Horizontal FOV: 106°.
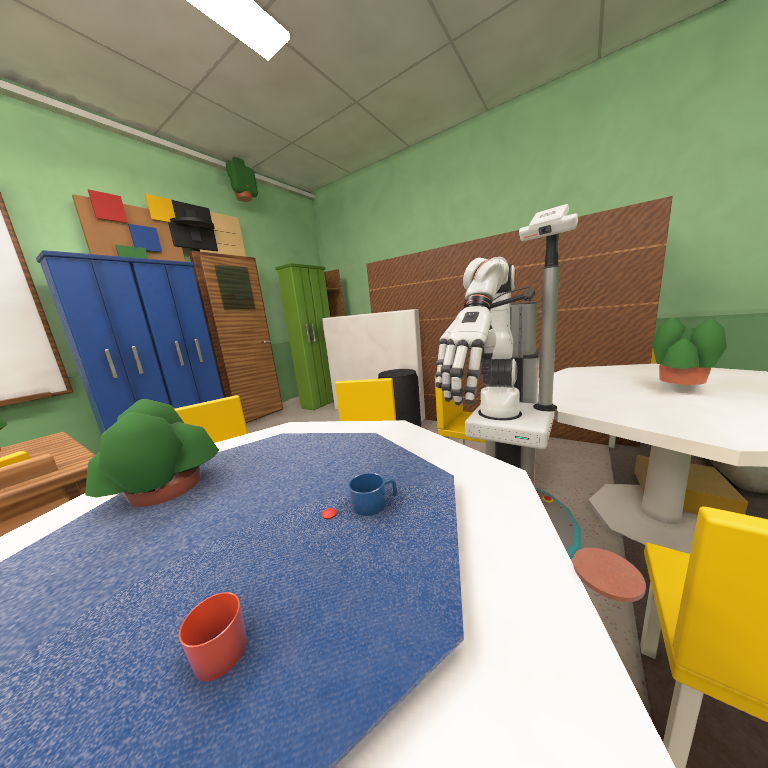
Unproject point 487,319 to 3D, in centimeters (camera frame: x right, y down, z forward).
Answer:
(23.9, -14.9, 66.1)

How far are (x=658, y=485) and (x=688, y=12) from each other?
351.0 centimetres

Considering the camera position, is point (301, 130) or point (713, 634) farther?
point (301, 130)

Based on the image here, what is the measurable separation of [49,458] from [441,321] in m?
2.78

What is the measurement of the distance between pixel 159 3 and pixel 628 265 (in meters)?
3.49

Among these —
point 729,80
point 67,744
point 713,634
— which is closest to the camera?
point 67,744

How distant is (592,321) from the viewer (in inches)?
88.24

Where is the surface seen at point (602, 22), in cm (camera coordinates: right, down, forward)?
(165.8, -274.4, 217.6)

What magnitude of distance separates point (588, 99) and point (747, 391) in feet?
9.65

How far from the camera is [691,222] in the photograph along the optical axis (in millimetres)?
2456

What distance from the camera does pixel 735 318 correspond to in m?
2.44

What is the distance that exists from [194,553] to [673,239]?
12.800 feet

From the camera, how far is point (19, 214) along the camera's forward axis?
2259 millimetres

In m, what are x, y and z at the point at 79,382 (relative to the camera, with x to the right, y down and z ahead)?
(-2.708, -0.013, 2.550)

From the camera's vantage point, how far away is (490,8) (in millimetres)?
1996

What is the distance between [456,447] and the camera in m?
1.05

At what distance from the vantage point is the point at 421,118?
307.5cm

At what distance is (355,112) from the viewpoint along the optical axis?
9.477ft

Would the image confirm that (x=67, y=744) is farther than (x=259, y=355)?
No

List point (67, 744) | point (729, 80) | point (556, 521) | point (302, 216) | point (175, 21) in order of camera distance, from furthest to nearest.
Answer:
point (302, 216)
point (729, 80)
point (175, 21)
point (556, 521)
point (67, 744)

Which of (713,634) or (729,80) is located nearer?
(713,634)

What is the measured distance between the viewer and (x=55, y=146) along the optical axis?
2389 millimetres

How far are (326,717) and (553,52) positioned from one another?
407.2 cm
